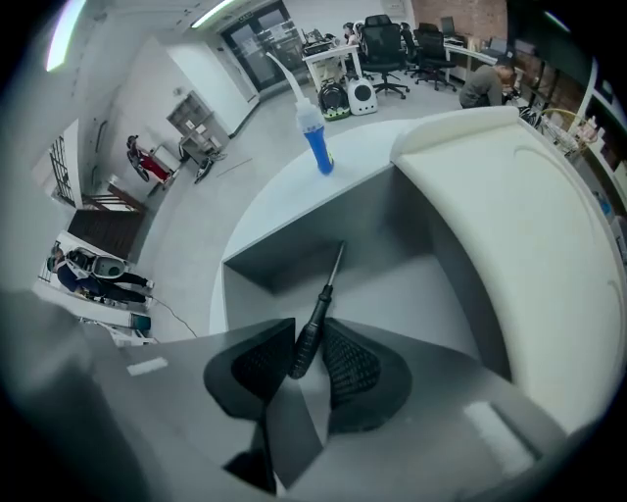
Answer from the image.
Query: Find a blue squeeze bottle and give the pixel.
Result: (315, 147)
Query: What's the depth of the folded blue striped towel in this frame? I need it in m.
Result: No folded blue striped towel in view
